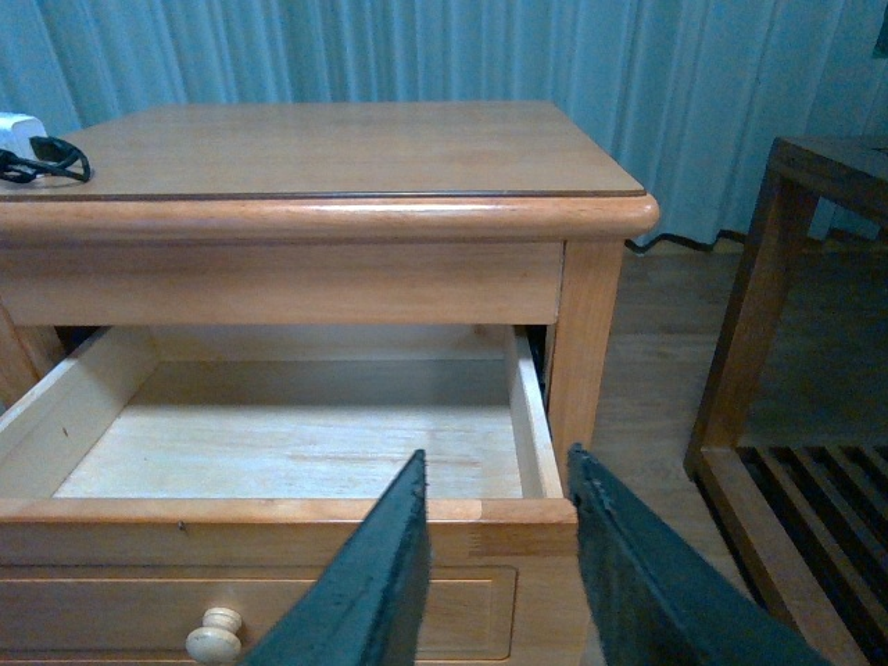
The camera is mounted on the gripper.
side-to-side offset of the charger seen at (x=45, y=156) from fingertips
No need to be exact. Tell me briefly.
For the charger seen at (x=45, y=156): 0.26 m to the left.
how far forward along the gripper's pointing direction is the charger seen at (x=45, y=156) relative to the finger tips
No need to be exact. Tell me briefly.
Looks like 0.28 m.
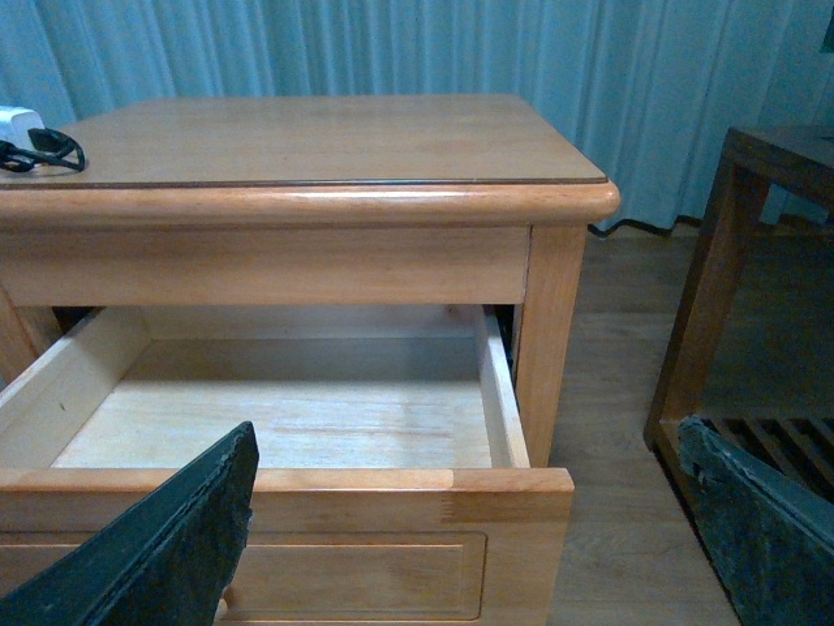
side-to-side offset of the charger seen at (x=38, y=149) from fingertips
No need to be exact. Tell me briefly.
For the charger seen at (x=38, y=149): 0.26 m to the left.
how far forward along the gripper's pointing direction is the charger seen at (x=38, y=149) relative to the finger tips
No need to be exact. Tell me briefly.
Looks like 0.28 m.
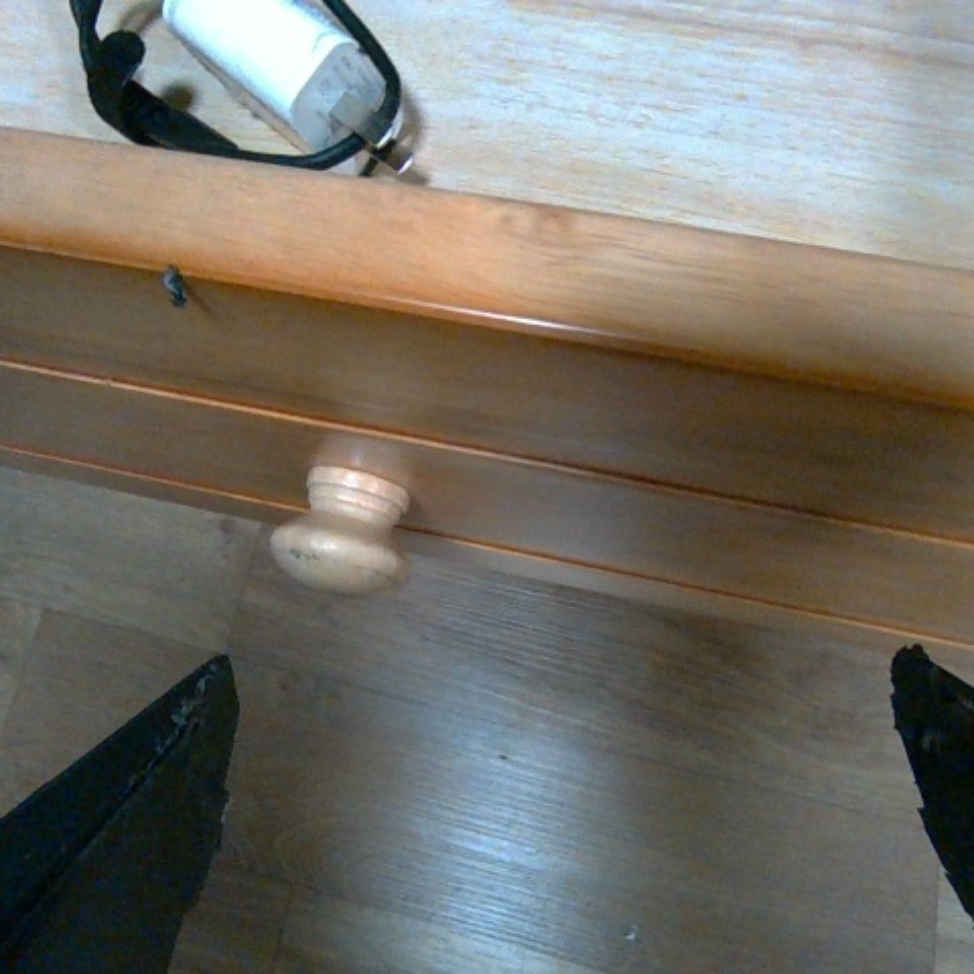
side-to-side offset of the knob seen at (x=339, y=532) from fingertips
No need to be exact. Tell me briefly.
For the knob seen at (x=339, y=532): 0.03 m to the left.
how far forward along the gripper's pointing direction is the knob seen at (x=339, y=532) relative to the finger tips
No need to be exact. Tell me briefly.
Looks like 0.04 m.
